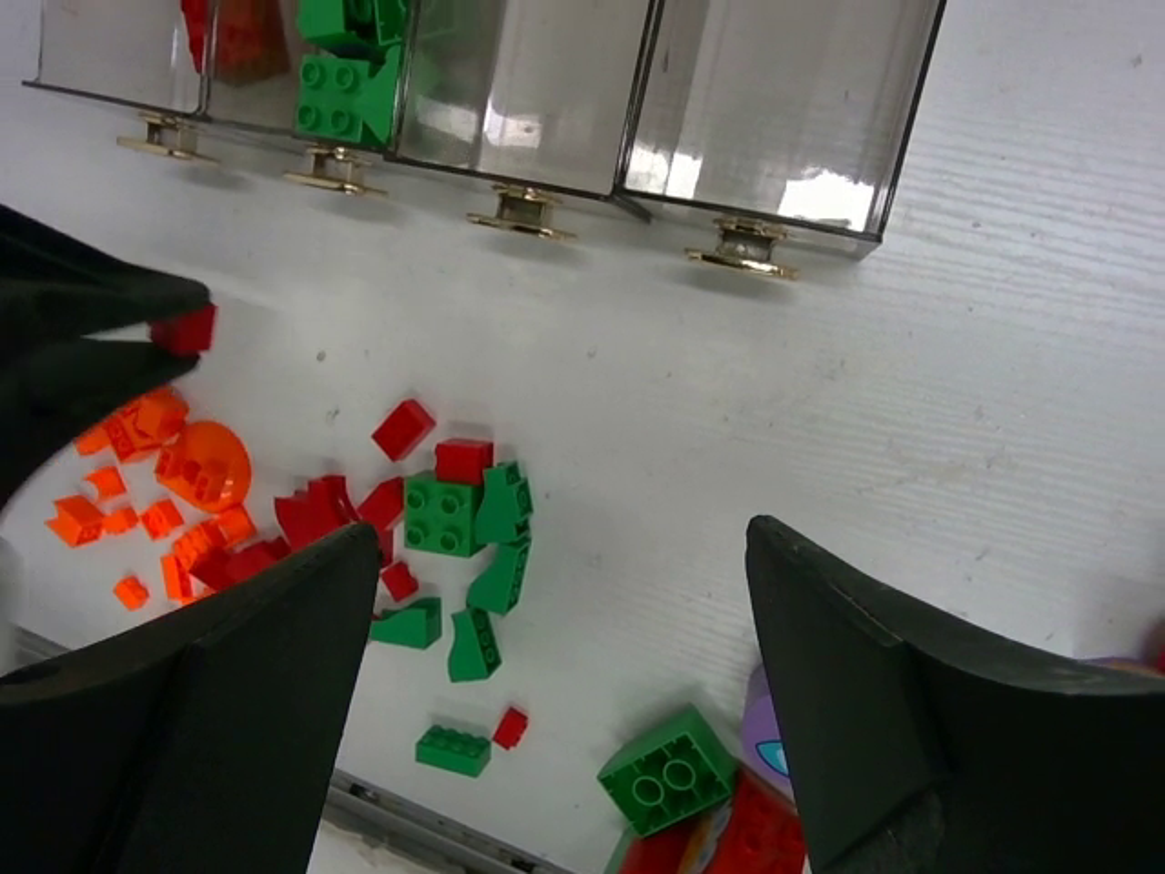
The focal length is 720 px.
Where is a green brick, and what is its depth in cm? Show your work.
Position in the image: (674, 772)
Edge pixels: (619, 807), (720, 744)
Span in the image = √((720 − 619)² + (807 − 744)²) = 119 px
True span ≈ 5.1 cm
Depth = focal length × true span / span in the image = 720 × 5.1 / 119 = 30.9 cm
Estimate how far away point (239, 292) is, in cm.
33.7
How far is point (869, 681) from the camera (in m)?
0.08
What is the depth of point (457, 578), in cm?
32.8
